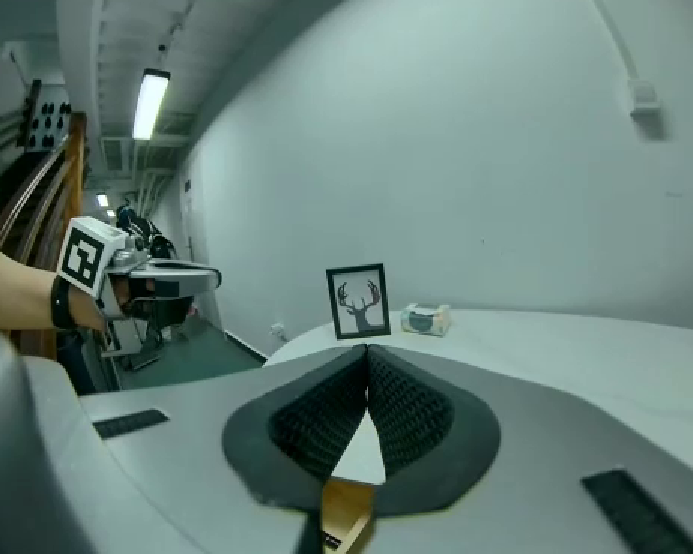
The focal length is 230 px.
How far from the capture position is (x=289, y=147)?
1.070 meters

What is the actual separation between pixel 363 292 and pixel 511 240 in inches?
17.79

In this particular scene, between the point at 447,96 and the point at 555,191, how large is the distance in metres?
0.439

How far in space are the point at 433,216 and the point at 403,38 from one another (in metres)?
0.692

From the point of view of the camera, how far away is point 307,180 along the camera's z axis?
103.5 cm

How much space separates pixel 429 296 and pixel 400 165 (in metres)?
0.472

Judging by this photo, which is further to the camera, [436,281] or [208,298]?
[208,298]

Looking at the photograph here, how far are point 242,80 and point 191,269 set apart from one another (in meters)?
1.899

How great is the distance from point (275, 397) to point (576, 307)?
771 millimetres

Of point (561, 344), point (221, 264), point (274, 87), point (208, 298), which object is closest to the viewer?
point (561, 344)

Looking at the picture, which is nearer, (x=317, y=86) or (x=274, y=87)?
(x=317, y=86)

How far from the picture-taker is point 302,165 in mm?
1034

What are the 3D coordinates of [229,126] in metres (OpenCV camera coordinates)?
(-0.988, -1.172, 1.515)

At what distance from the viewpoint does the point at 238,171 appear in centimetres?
150.5

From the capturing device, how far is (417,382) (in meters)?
0.080

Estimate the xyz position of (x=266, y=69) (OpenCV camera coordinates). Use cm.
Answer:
(-55.7, -129.7, 107.8)

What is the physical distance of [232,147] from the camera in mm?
1524

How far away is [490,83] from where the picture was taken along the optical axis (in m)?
0.437

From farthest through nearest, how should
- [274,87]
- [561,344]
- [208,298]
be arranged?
[208,298] → [274,87] → [561,344]

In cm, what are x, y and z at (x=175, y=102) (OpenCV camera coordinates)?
(-194.1, -178.0, 174.8)

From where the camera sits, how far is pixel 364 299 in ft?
2.013

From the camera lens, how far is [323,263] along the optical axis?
42.91 inches

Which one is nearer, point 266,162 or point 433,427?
point 433,427
